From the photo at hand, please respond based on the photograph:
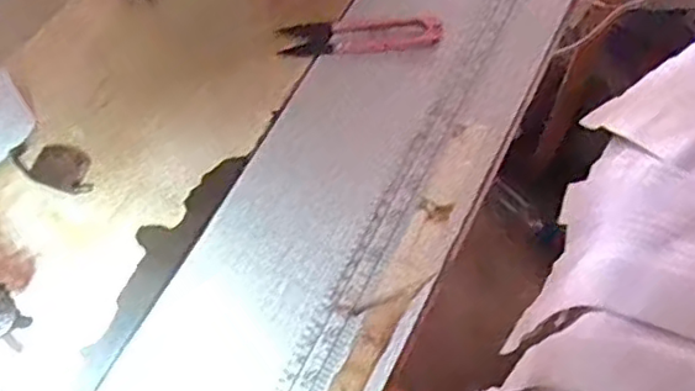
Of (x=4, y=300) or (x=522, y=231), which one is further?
(x=522, y=231)

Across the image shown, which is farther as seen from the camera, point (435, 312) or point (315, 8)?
point (435, 312)

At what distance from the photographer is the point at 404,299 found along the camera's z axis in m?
0.371

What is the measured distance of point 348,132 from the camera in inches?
16.32

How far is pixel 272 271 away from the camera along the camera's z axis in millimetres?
379

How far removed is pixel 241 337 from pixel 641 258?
417 mm

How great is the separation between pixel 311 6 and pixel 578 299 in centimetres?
44.1

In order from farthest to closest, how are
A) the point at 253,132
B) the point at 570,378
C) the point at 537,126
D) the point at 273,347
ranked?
the point at 537,126 > the point at 570,378 > the point at 253,132 > the point at 273,347

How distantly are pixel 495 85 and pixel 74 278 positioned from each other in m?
0.269

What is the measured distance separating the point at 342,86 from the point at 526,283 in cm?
86.2

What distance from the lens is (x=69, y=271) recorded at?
0.378 m

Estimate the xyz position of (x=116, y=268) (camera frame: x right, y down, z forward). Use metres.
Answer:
(-0.126, 0.040, 0.380)

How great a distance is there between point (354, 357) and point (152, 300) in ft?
0.370

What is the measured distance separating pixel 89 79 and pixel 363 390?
0.246 m

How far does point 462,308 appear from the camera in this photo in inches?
46.80

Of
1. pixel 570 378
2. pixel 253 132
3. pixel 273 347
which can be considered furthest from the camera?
pixel 570 378

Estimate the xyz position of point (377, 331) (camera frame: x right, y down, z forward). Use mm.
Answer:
(15, 71, 365)

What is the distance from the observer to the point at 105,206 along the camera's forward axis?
392 mm

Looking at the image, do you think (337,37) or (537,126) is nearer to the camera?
(337,37)

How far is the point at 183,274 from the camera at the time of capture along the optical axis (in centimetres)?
37.9

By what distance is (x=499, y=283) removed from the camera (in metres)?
1.182

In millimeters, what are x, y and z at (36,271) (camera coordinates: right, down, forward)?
(-169, 42, 377)

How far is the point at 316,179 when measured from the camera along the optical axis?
0.403 m
